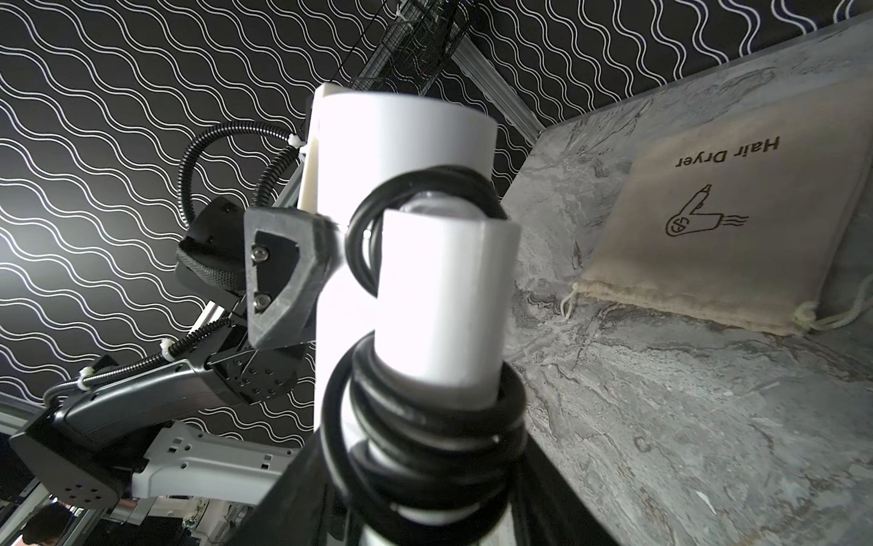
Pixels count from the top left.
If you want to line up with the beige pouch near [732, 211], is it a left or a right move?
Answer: I'd say right.
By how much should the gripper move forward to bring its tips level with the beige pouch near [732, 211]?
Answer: Something like 0.239 m.
